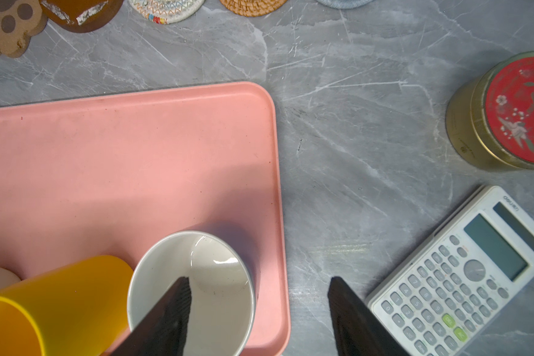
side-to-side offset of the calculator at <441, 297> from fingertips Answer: Right: 16.7cm
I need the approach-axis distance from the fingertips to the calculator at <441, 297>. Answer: 5.7cm
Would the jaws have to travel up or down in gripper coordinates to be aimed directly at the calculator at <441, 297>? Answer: Down
